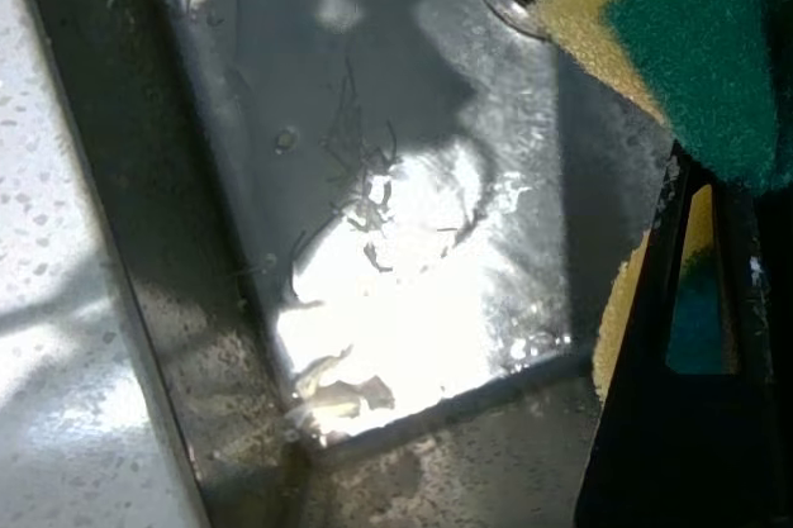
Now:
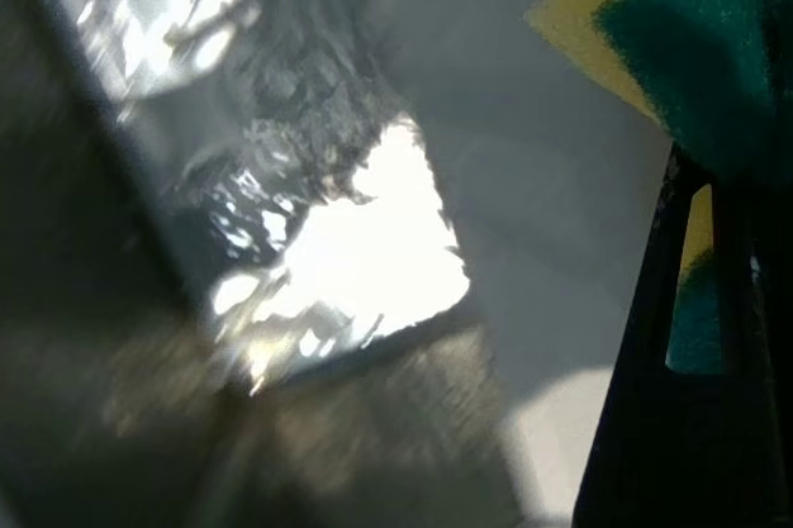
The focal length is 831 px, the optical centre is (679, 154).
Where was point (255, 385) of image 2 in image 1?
[321, 442]
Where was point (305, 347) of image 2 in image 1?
[364, 412]
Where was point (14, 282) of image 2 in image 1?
[187, 315]
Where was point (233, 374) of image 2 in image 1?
[303, 430]
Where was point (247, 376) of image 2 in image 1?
[314, 433]
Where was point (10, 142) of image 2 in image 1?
[176, 206]
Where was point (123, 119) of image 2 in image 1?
[239, 198]
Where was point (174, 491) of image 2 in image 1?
[270, 517]
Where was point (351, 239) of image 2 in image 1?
[415, 315]
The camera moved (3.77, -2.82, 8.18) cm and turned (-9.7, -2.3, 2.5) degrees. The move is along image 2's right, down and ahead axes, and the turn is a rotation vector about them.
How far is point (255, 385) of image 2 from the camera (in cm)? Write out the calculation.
Same point in image 1: (321, 442)
Lens distortion: small
Without the rotation = (321, 442) rotated by (9.7, 2.3, -2.5) degrees = (383, 302)
Parallax in x = 383 - 255 = 128 px
Pixels from centre = 383 - 679 = -296 px
Depth = (focal length * move right - pixels from centre * move ahead) / parallax = (831 * 3.77 - (-296) * 8.18) / 128 = (3132.87 - (-2421.28)) / 128 = 5554.15 / 128 = 43.4 cm
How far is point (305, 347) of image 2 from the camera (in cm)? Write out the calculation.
Same point in image 1: (364, 412)
Lens distortion: small
Without the rotation = (364, 412) rotated by (9.7, 2.3, -2.5) degrees = (421, 274)
Parallax in x = 421 - 305 = 116 px
Pixels from centre = 421 - 679 = -258 px
Depth = (focal length * move right - pixels from centre * move ahead) / parallax = (831 * 3.77 - (-258) * 8.18) / 116 = (3132.87 - (-2110.44)) / 116 = 5243.31 / 116 = 45.2 cm
